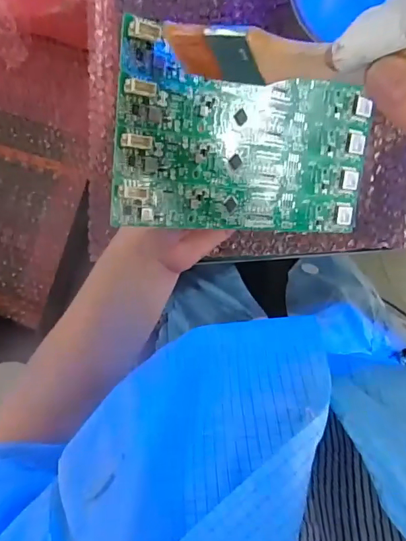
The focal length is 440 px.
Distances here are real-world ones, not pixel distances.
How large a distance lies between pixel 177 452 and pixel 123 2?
395mm

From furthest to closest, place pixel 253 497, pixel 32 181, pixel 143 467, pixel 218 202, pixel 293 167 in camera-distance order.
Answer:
pixel 32 181, pixel 293 167, pixel 218 202, pixel 143 467, pixel 253 497

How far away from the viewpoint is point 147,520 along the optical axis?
0.655ft

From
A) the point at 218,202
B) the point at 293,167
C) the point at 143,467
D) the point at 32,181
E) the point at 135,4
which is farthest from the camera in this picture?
the point at 32,181

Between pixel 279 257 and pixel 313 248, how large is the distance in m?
0.031

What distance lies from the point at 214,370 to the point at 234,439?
0.041 meters

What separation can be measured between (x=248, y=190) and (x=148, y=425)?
157 millimetres

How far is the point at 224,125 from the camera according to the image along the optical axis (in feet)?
0.867

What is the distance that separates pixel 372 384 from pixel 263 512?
96 millimetres

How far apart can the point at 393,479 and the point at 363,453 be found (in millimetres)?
15

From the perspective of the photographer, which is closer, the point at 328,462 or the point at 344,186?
the point at 328,462

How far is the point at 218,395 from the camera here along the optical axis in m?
0.233

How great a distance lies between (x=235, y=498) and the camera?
182mm

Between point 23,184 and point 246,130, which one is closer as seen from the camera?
point 246,130

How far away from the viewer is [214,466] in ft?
0.683

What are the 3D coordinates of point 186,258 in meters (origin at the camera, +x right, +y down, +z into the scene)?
(-0.013, -0.009, 0.326)

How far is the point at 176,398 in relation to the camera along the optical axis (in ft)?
0.768

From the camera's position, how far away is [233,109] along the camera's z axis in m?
0.266

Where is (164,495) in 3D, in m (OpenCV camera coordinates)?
(-0.019, 0.106, 0.205)

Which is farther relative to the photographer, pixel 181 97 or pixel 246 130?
pixel 246 130

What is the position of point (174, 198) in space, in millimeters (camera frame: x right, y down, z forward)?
(-17, -42, 255)

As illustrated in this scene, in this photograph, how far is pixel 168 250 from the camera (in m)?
0.320

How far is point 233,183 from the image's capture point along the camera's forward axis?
277mm
